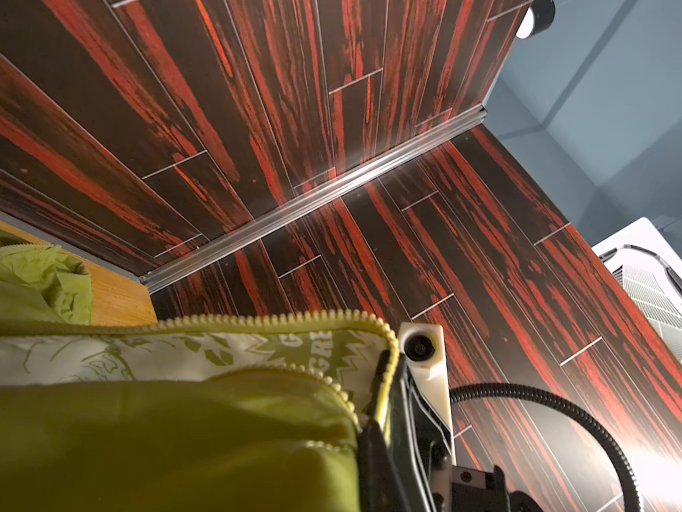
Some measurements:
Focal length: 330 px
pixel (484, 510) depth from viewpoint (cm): 16.2
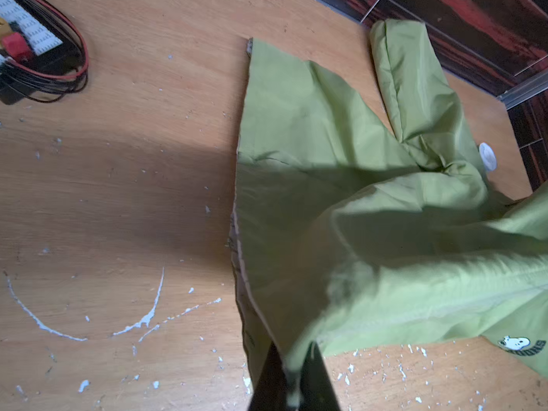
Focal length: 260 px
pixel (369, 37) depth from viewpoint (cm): 46.4
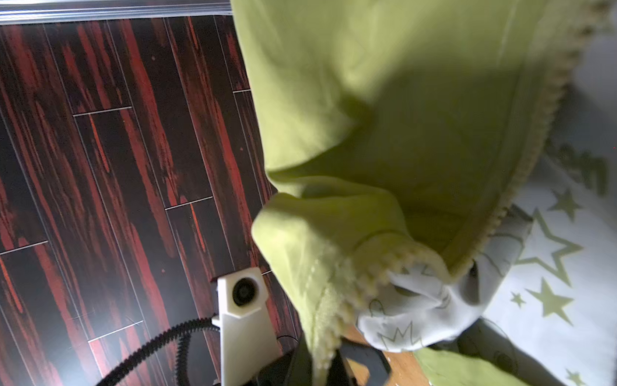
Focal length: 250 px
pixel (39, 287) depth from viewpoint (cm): 53.8
